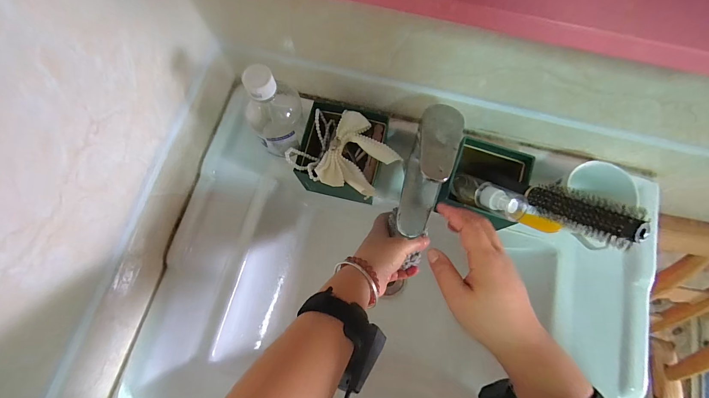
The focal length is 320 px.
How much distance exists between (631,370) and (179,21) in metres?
0.642

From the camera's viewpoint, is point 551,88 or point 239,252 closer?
point 551,88

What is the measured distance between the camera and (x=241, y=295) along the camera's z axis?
1.458 feet

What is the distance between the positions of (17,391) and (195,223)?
0.722 feet

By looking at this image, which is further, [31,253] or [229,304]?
[229,304]

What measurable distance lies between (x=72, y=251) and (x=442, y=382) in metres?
0.483

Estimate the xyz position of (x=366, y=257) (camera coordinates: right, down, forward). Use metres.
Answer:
(0.014, 0.070, 0.376)

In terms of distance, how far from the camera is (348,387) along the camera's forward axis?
31.8 centimetres

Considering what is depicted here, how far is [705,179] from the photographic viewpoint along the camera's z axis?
407 mm

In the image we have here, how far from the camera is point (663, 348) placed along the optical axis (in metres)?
0.781

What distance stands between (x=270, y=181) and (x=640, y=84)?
43.6cm

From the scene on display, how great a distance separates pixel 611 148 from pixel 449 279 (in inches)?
11.67

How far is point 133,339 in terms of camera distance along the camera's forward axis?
39.5 cm

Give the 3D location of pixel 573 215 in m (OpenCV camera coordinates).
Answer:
(0.205, 0.015, 0.295)

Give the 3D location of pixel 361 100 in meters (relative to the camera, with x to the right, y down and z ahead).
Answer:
(0.010, -0.139, 0.446)

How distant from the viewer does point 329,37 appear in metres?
0.336

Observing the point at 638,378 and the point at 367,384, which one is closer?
the point at 638,378

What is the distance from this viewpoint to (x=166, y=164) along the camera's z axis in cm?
37.5

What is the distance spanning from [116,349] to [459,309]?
0.394 meters

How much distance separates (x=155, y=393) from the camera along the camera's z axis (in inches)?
15.15

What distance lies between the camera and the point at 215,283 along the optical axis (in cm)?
43.1

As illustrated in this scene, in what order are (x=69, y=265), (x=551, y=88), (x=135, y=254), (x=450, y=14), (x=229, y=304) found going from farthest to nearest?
1. (x=229, y=304)
2. (x=135, y=254)
3. (x=551, y=88)
4. (x=69, y=265)
5. (x=450, y=14)

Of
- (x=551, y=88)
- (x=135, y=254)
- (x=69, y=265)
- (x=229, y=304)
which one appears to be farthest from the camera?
(x=229, y=304)
